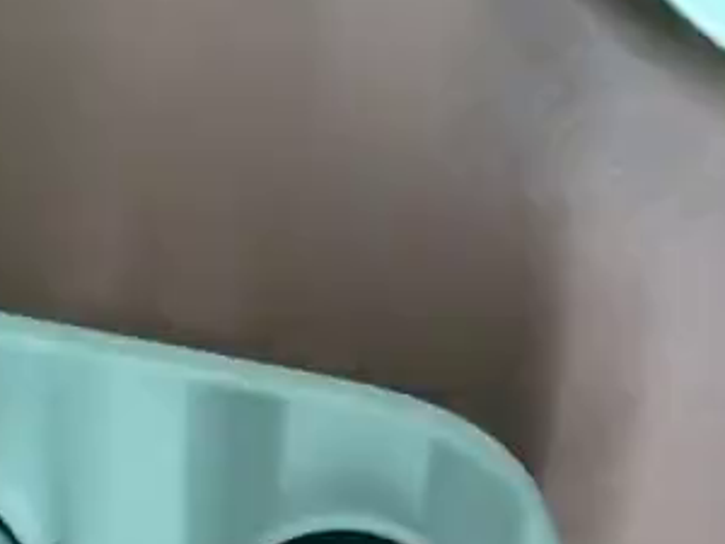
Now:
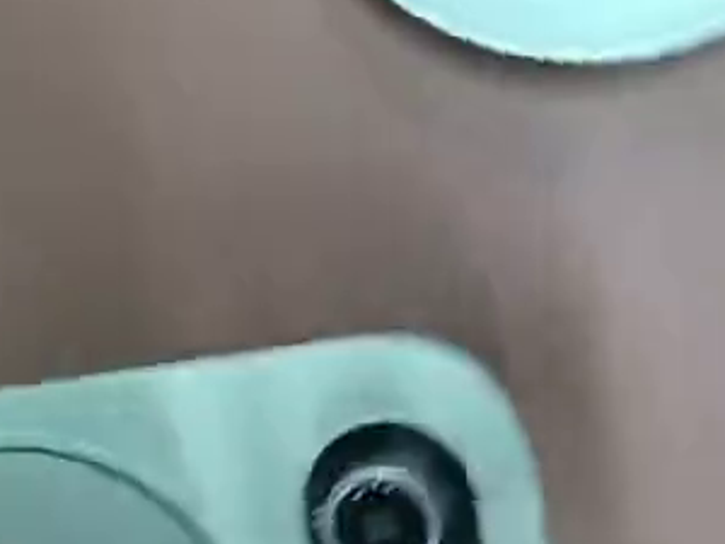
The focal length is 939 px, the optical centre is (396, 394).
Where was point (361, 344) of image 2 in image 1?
[383, 410]
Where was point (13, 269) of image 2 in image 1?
out of view
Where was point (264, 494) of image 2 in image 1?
out of view
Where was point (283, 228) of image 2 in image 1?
[308, 176]
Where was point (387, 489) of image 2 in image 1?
out of view
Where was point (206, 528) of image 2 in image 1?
out of view
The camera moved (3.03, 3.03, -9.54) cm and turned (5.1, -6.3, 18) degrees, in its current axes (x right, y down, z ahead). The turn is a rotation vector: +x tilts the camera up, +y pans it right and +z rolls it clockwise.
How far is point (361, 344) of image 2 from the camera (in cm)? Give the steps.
Match in image 1: (383, 410)
Lens distortion: small
Without the rotation = (383, 410) rotated by (-5.1, 6.3, -18) degrees = (504, 480)
Disparity in x = 504 - 361 = 143 px
Pixels from centre = 504 - 396 = 108 px
Depth = (focal length × move right - pixels from centre × move ahead) / disparity = (939 × 3.03 - 108 × (-9.54)) / 143 = (2845.17 - (-1030.32)) / 143 = 3875.49 / 143 = 27.1 cm
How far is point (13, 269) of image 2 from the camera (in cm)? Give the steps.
Match in image 1: out of view, so can't triangulate
Depth by eye ≈ 33.7 cm
